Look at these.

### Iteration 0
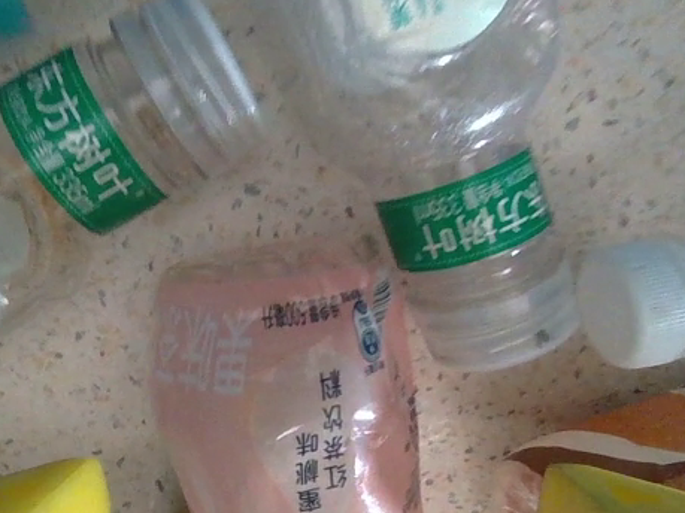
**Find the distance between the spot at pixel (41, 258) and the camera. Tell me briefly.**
I'd estimate 14.0 centimeters.

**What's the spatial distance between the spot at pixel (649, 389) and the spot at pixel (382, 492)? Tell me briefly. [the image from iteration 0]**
They're about 11.4 centimeters apart.

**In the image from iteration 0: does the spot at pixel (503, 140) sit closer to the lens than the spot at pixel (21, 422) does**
yes


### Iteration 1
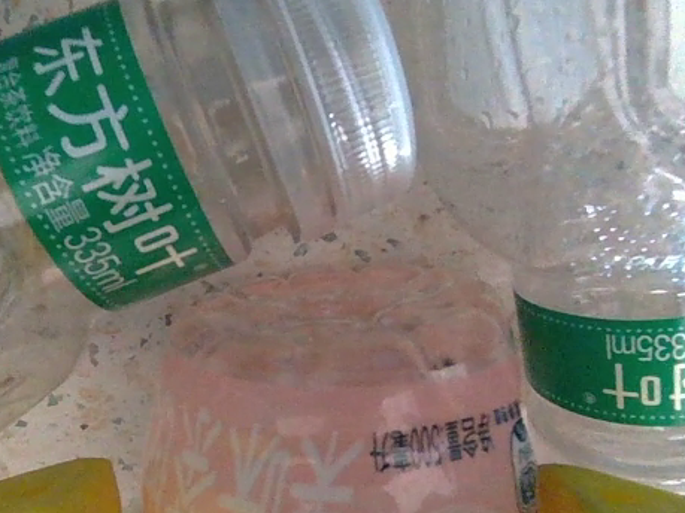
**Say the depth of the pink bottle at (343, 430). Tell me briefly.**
I'd estimate 7.8 centimeters.

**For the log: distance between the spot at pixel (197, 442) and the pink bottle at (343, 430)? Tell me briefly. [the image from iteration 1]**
About 2.3 centimeters.

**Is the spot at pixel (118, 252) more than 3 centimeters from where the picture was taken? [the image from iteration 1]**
yes

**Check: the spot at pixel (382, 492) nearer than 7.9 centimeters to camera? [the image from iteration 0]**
no

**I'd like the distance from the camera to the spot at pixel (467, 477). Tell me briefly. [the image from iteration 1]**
The camera is 7.9 centimeters from the spot at pixel (467, 477).

